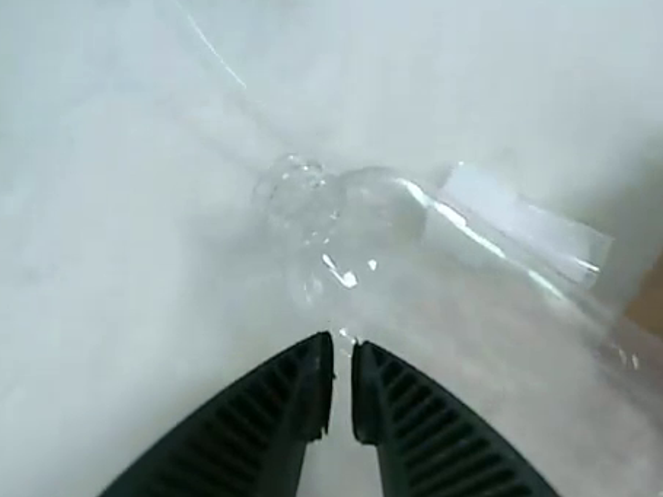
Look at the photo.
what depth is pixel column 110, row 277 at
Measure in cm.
Depth: 18.0 cm.
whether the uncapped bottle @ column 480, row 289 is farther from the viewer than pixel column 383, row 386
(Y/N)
Y.
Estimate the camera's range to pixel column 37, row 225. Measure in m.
Estimated at 0.192 m.
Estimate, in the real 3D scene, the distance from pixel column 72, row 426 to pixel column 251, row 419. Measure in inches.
Close to 2.4 in.
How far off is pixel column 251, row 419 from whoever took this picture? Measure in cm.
It's roughly 11.3 cm from the lens.
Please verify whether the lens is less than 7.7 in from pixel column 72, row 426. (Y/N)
Y.
